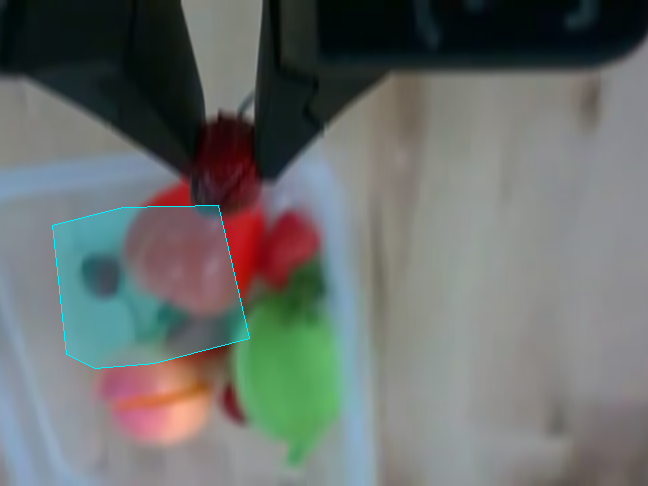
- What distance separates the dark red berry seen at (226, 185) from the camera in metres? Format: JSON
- {"answer_m": 0.095}
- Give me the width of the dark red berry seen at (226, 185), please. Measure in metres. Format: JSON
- {"answer_m": 0.014}
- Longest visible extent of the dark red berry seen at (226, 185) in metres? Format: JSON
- {"answer_m": 0.022}
